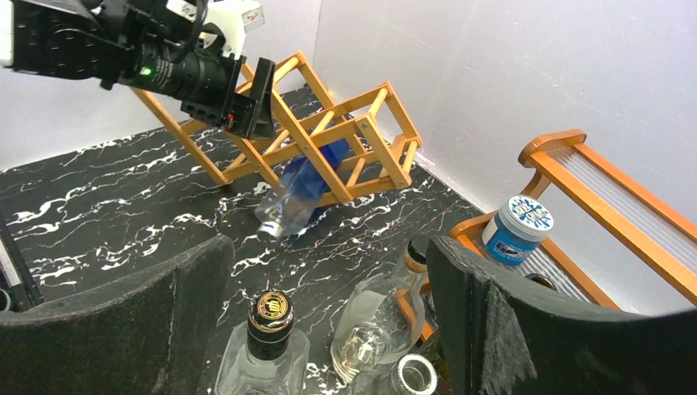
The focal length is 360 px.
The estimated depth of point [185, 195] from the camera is 627 mm.
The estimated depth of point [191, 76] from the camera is 381 mm.
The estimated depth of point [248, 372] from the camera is 257 mm.
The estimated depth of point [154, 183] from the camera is 632 mm.
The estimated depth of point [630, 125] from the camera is 563 mm.
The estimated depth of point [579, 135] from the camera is 426 mm.
